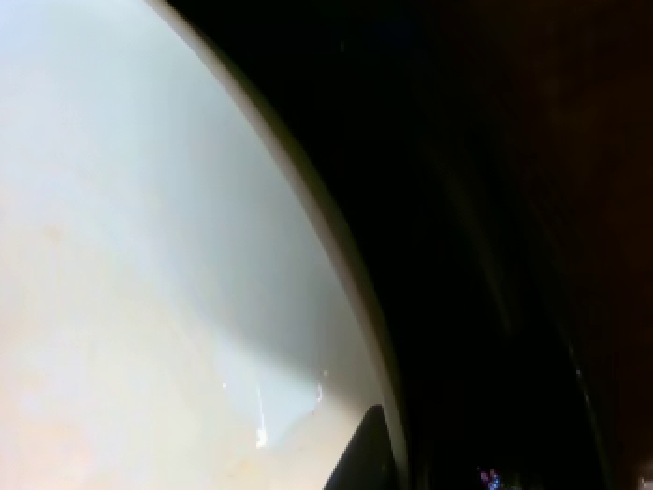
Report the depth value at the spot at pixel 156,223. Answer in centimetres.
around 11.4 centimetres

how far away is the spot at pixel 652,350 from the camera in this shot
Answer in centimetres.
around 8.1 centimetres

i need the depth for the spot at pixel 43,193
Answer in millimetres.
around 124 millimetres

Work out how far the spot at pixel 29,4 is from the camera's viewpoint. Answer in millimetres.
around 114 millimetres

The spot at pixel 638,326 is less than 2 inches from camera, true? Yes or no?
no

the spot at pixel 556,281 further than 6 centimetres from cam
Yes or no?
yes

